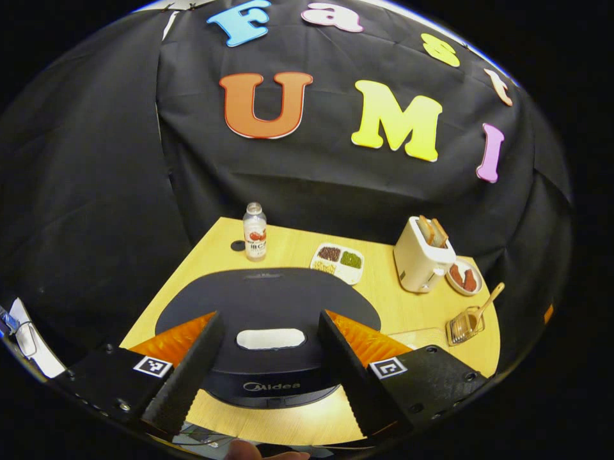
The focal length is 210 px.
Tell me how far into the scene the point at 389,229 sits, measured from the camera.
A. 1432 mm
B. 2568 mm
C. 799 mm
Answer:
C. 799 mm
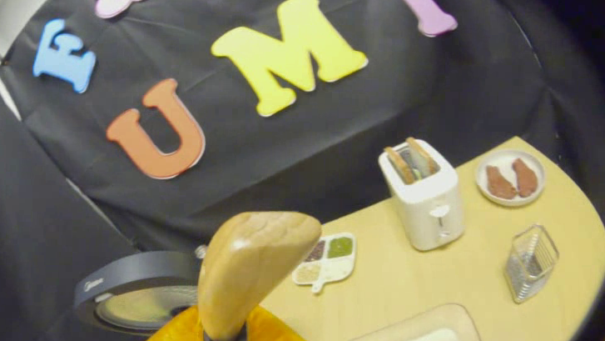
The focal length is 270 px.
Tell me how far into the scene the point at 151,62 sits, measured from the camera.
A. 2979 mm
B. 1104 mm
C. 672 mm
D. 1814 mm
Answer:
C. 672 mm
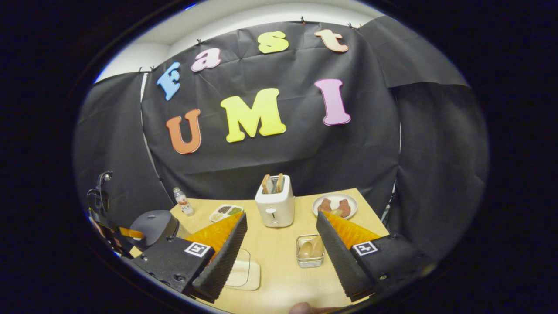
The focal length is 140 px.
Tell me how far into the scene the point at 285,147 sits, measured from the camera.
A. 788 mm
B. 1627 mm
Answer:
A. 788 mm
